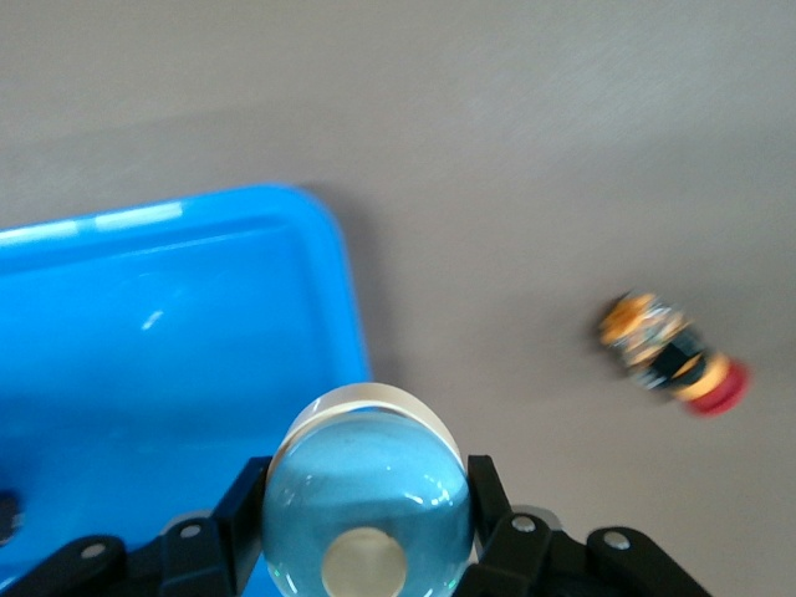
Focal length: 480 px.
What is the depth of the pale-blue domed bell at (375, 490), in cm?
12.7
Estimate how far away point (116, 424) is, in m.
0.298
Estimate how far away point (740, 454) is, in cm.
31.6
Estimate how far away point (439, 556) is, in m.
0.120
